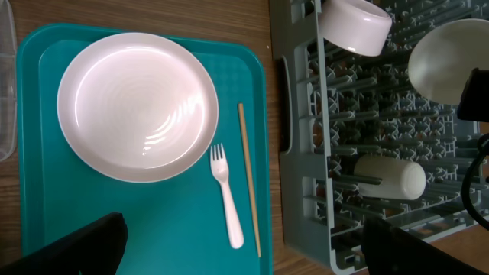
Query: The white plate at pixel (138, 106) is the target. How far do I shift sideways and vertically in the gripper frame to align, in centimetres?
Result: The in-plane displacement from the gripper axis to the white plate at pixel (138, 106) amounts to 13.7 cm to the left and 3.2 cm down.
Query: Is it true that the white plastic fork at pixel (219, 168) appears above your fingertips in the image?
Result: Yes.
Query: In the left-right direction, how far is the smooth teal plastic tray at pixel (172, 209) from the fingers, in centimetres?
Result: From here, 9.9 cm to the left.
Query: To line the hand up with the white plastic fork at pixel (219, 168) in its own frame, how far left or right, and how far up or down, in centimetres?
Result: To center the white plastic fork at pixel (219, 168) on the tool axis, the gripper moves 3.7 cm to the left and 12.5 cm down.
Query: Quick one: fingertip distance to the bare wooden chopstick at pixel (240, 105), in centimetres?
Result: The gap is 29.3 cm.
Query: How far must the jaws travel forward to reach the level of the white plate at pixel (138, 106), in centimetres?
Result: 23.4 cm along the approach axis.
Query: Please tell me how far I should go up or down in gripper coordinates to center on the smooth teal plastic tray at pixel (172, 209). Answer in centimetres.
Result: Go 16.3 cm down.
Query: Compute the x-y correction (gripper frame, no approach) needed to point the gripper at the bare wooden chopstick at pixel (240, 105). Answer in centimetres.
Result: You'd move 0.7 cm to the left and 4.9 cm down.
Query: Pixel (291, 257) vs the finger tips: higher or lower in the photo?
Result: Pixel (291, 257) is lower in the photo.
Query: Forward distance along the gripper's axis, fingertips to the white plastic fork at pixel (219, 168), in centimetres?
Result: Around 23.2 cm forward.
